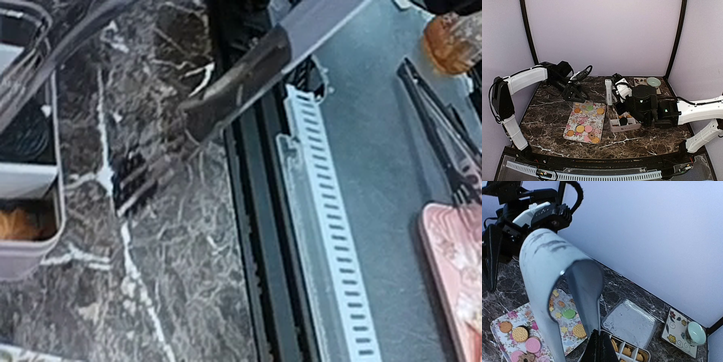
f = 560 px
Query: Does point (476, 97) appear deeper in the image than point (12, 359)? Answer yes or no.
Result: yes
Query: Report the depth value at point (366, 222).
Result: 21.2 inches
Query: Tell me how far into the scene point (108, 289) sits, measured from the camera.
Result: 14.1 inches
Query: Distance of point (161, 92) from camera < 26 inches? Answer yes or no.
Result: yes
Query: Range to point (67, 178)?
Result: 15.0 inches
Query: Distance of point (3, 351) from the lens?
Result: 11.2 inches
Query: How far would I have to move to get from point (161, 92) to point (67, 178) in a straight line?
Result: 5.2 inches
